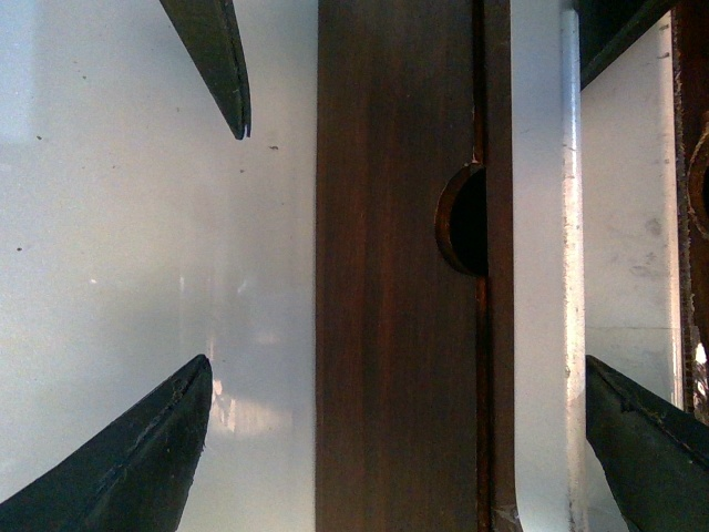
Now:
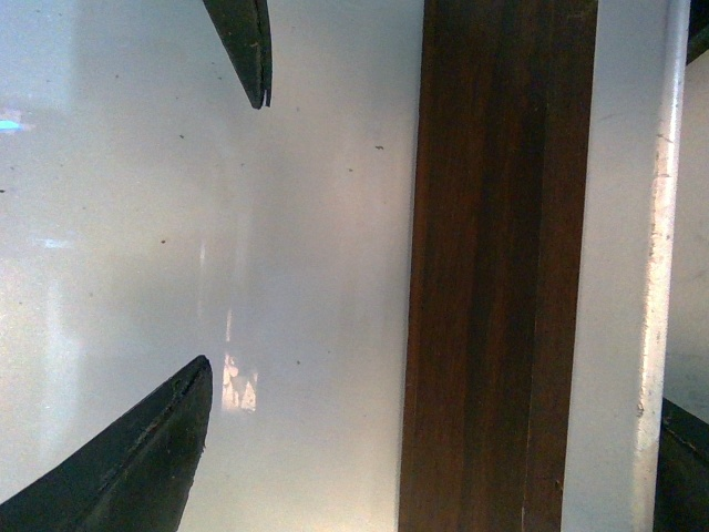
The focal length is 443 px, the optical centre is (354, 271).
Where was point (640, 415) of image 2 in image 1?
on the gripper
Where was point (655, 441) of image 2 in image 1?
on the gripper
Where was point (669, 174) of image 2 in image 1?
moved
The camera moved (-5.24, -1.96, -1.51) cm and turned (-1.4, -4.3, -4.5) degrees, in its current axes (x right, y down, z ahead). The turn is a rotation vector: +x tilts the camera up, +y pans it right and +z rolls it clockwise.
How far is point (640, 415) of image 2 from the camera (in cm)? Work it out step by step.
Same point in image 1: it moves with the camera, so can't triangulate
Estimated depth ≈ 6.8 cm
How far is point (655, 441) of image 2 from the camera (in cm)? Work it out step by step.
Same point in image 1: it moves with the camera, so can't triangulate
Estimated depth ≈ 6.8 cm
